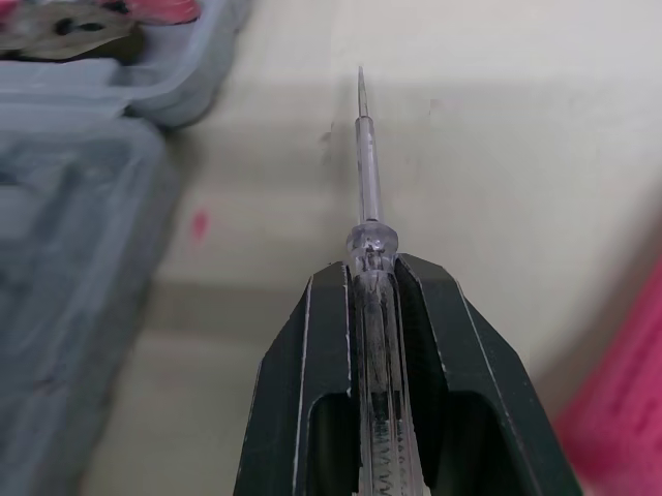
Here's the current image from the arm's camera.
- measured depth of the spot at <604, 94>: 14 cm.
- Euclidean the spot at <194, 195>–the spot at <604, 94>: 15 cm.
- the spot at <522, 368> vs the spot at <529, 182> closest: The spot at <522, 368>.
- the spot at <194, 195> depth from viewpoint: 14 cm.
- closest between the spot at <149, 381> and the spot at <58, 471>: The spot at <58, 471>.
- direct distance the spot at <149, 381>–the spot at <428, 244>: 9 cm.
